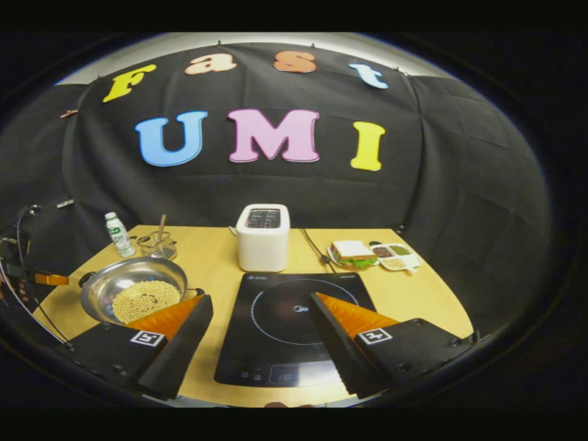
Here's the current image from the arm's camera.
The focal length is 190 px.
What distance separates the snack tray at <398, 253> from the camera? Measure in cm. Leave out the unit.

57.9

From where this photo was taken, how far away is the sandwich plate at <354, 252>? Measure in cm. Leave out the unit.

51.4

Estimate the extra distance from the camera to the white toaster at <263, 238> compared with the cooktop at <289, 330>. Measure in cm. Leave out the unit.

15.2

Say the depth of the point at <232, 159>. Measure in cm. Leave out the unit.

72.8

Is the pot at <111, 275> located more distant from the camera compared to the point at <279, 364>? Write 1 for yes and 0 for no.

1

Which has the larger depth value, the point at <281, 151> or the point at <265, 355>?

point at <281, 151>

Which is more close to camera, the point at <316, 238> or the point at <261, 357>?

point at <261, 357>

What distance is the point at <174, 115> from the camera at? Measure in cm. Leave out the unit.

53.5

